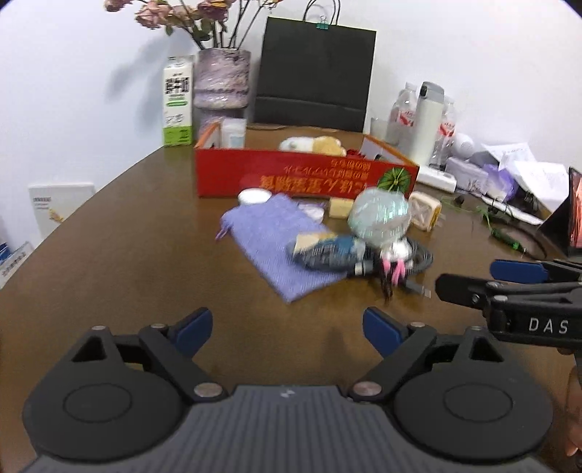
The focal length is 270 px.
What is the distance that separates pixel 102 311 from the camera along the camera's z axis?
182mm

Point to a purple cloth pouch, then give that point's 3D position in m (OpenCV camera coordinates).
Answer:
(276, 244), at (-0.013, 0.001, 0.277)

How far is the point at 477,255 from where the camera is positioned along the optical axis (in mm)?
317

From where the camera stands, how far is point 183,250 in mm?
263

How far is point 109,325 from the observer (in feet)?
0.568

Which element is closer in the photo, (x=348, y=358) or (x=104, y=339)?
(x=104, y=339)

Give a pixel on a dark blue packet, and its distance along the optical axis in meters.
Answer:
[327,250], 0.241 meters

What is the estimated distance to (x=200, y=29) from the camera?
46.4 cm

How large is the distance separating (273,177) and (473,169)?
1.676ft

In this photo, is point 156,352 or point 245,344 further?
point 245,344

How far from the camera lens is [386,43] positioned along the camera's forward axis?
551mm

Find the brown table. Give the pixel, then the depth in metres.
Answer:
[127, 261], 0.238 metres

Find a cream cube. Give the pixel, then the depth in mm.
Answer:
(423, 210), 346 mm

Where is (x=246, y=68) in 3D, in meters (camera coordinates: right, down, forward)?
(-0.100, -0.410, 0.534)

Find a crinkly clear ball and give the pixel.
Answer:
(379, 215)

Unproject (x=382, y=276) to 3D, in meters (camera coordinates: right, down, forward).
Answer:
(0.084, 0.029, 0.234)

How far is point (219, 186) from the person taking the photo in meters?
0.359

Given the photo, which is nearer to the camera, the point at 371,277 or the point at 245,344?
the point at 245,344

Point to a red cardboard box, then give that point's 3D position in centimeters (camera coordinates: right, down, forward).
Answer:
(302, 178), at (1.8, -9.1, 36.7)

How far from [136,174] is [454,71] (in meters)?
0.868

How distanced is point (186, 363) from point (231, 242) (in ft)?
0.717

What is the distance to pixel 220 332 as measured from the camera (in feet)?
0.613

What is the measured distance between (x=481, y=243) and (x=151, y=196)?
1.661ft
